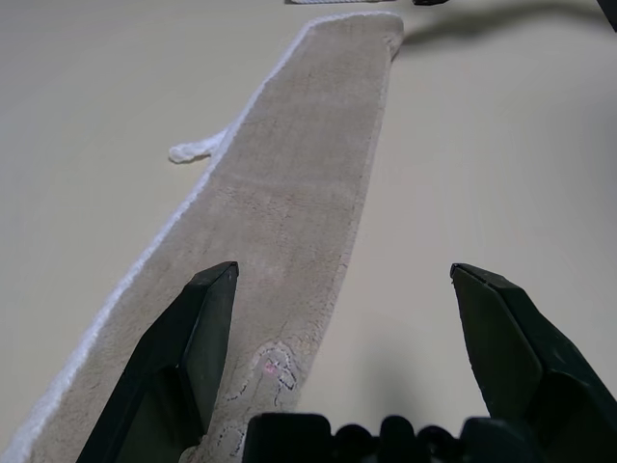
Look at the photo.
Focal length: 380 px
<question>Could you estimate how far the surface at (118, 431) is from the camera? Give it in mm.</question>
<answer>61 millimetres</answer>
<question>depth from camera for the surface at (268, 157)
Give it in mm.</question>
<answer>236 millimetres</answer>
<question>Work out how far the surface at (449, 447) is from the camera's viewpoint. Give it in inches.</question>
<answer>2.4 inches</answer>
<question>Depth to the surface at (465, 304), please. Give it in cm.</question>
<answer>10.9 centimetres</answer>
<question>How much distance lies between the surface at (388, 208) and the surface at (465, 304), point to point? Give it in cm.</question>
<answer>11.2 centimetres</answer>
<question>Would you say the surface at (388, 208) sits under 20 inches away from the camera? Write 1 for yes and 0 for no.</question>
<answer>1</answer>
